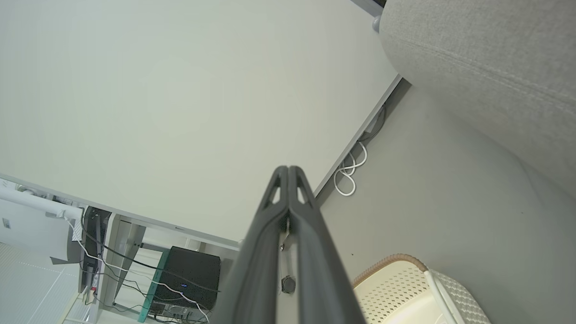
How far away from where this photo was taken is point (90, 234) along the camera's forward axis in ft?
3.322

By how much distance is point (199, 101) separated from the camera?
2.288 ft

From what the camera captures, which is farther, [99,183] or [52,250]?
[52,250]

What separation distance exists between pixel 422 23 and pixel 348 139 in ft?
1.856

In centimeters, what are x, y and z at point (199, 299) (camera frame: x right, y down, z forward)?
(-67.7, 104.6, 176.1)

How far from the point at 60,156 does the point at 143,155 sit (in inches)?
10.28

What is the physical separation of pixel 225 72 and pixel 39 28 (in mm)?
463

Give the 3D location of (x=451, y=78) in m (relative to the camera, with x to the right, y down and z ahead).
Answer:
(0.172, -0.088, 0.240)

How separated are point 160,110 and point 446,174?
0.793m

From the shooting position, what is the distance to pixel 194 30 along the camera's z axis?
60.0 cm

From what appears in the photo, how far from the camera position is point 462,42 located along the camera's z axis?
0.684ft

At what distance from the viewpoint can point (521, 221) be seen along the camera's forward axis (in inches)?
15.10

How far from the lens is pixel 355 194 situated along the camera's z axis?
828 mm

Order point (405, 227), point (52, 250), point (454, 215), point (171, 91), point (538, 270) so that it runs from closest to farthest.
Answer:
point (538, 270) → point (454, 215) → point (405, 227) → point (171, 91) → point (52, 250)

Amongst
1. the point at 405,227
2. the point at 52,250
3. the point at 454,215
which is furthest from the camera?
the point at 52,250

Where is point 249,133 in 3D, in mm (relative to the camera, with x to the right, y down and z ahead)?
(-127, -94, 771)

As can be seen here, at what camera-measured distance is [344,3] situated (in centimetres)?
60.6

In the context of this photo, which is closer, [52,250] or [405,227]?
[405,227]

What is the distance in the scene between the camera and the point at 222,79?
673 millimetres

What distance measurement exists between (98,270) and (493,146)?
1608 millimetres

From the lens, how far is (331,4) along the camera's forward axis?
1.984ft

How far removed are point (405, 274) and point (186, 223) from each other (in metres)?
0.814

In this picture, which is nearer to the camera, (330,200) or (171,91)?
(171,91)
